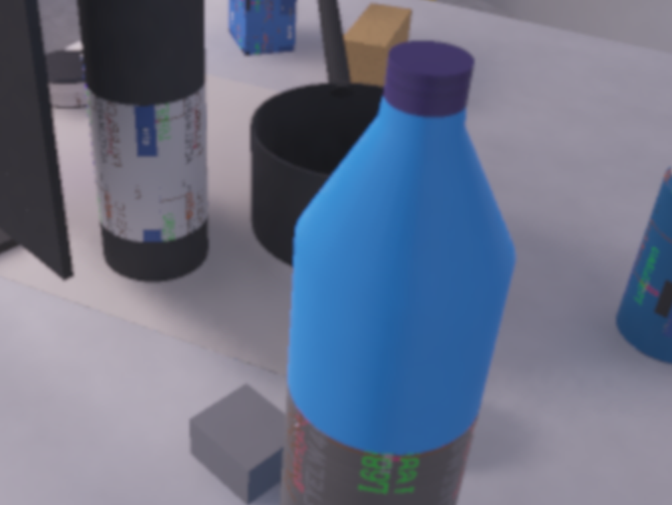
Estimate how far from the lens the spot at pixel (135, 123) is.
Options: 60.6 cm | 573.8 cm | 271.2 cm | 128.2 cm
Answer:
60.6 cm
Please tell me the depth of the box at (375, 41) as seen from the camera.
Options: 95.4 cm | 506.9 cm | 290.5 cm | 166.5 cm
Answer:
95.4 cm
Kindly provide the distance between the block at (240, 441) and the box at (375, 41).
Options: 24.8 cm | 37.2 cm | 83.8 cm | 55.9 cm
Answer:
55.9 cm
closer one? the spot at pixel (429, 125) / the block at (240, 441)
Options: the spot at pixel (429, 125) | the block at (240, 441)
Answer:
the spot at pixel (429, 125)
